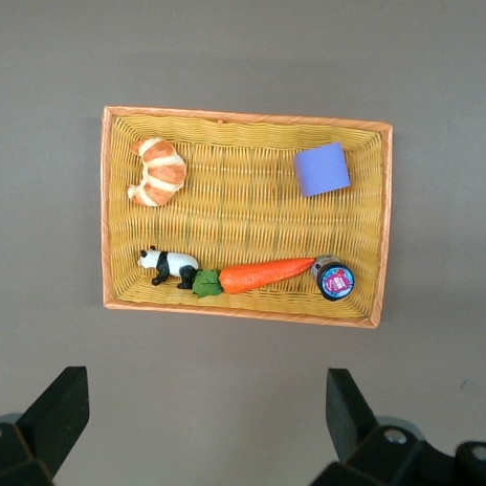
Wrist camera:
<question>Up or down in the image to point at the croissant?</question>
<answer>Go up to aim at the croissant.</answer>
<question>For alignment with the croissant, what lateral step should the arm take?</question>
<answer>It comes to 85 mm to the left.</answer>
<question>how far forward must the claw go to be level with the croissant</question>
<answer>About 415 mm along the axis.</answer>
